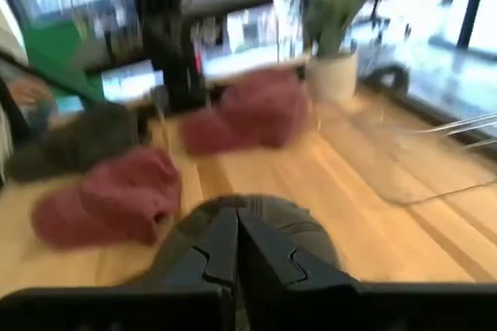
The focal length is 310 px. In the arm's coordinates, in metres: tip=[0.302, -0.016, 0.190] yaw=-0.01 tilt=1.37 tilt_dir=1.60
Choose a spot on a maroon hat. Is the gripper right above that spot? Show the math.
Maroon hat: at (109, 210)
Where the gripper would land: below the picture
Error right in the picture ≈ -0.175 m
Error up in the picture ≈ 0.221 m
Picture right, in the arm's axes = (cos(yaw), sin(yaw)) = (cos(-0.01), sin(-0.01)) = (1.000, -0.010)
Picture up, in the arm's axes = (-sin(yaw), cos(yaw)) = (0.010, 1.000)
Move = error right * picture right + error up * picture up = -0.175 * (1.000, -0.010) + 0.221 * (0.010, 1.000) = (-0.173, 0.223) m
New position = tip + move = (0.302, -0.016) + (-0.173, 0.223) = (0.129, 0.207) m
Length of the move = sqrt((-0.173)^2 + 0.223^2) = 0.282 m
Lined up (within 0.02 m)? 0.282 >= 0.02, so no
